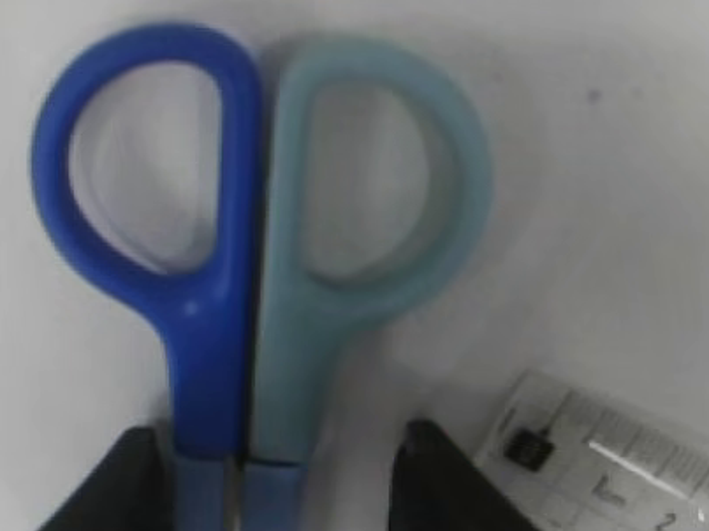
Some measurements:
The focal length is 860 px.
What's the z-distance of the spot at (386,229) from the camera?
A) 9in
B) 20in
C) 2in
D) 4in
D)
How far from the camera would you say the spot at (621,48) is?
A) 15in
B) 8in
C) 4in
C)
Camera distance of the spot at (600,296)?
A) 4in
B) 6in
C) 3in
A)
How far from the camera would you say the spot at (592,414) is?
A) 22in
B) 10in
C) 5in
C)
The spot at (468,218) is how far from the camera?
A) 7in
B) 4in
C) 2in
B)
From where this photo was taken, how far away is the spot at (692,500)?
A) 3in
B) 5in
B)
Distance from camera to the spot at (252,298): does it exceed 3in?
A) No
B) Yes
B)
